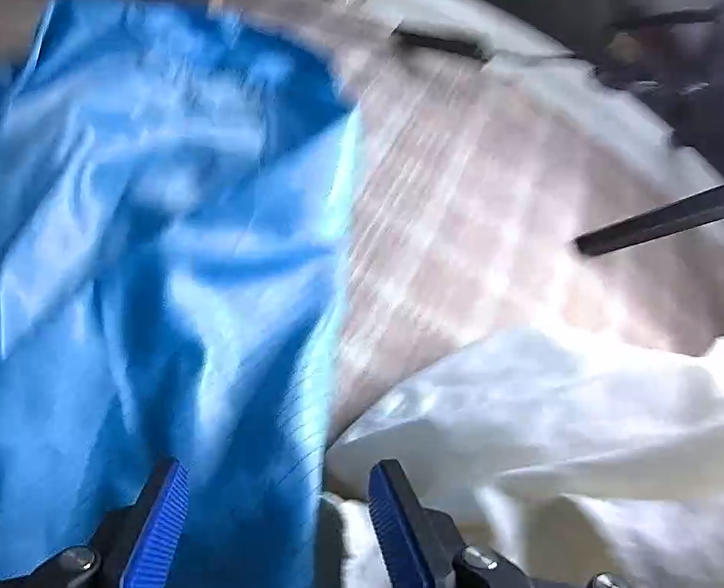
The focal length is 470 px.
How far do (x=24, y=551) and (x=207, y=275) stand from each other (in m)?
0.15

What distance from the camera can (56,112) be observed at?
0.23 meters

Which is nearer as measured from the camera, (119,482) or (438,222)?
(119,482)

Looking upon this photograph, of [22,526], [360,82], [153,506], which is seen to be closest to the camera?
[153,506]

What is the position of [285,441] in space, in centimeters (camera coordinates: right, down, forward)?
(-3.1, 6.0, 18.4)

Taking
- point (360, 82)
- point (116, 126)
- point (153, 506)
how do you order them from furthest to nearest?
1. point (360, 82)
2. point (116, 126)
3. point (153, 506)

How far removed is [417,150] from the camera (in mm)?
325

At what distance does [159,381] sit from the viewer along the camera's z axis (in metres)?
0.19

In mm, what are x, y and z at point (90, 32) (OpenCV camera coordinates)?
(-190, -206, 269)

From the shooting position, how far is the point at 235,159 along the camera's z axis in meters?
0.26

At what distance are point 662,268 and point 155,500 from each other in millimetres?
423

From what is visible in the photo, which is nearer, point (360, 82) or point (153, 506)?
point (153, 506)

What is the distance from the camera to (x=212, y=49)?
310mm

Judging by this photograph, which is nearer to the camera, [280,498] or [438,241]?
[280,498]

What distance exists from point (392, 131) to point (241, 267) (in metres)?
0.17

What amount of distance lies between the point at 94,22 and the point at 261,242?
0.779ft

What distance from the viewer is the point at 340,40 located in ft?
1.19

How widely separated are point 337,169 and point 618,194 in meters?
0.27

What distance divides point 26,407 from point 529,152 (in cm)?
38.7

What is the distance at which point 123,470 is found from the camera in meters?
0.17

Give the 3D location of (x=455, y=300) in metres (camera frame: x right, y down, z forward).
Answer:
(0.056, 0.003, 0.277)

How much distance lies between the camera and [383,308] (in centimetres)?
26.2

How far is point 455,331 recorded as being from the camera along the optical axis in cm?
26.8
